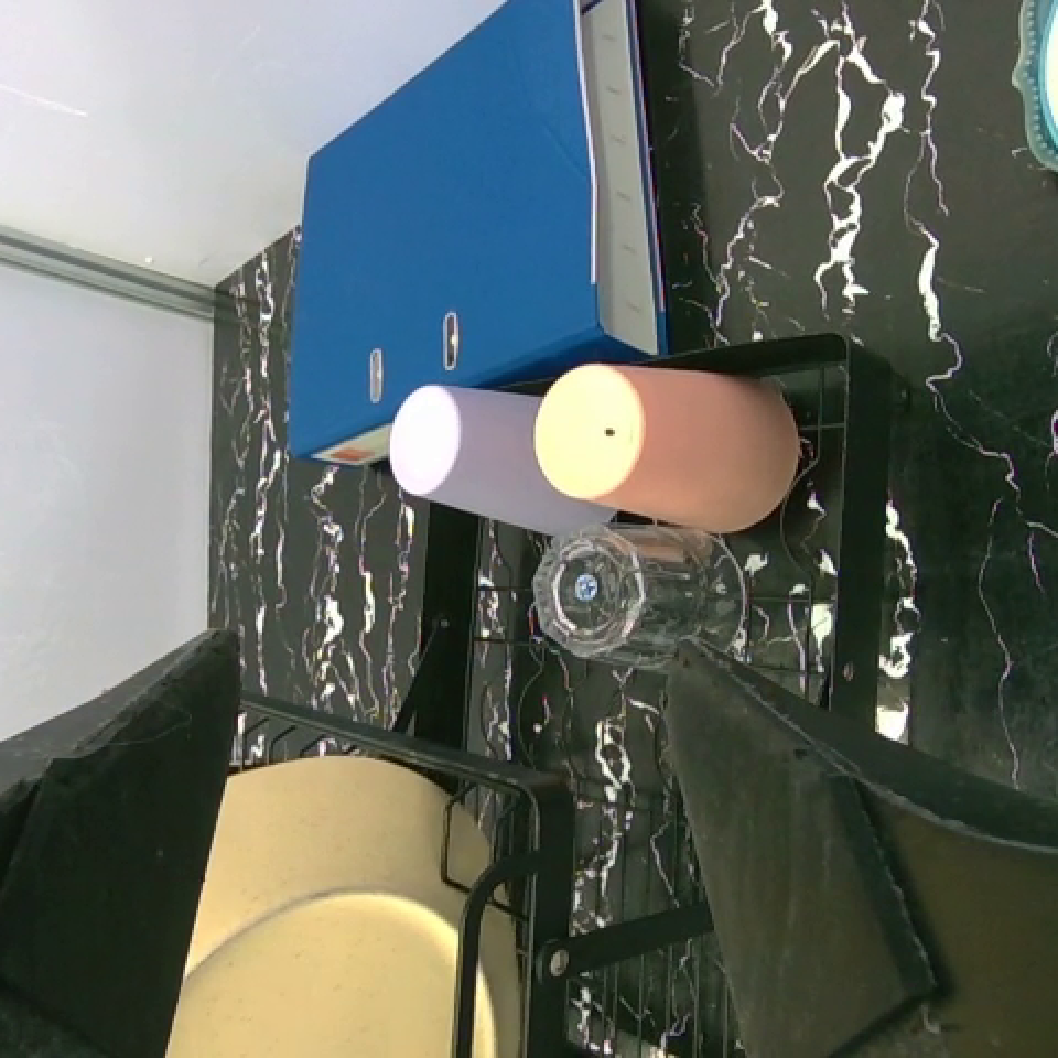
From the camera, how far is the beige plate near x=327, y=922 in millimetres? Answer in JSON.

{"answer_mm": 226}

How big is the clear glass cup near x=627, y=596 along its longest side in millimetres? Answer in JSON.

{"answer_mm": 114}

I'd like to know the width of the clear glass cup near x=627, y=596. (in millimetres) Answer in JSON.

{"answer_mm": 71}

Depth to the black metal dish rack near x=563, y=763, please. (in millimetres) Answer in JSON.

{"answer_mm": 571}

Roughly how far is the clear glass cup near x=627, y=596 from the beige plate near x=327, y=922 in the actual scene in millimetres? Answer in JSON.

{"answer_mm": 231}

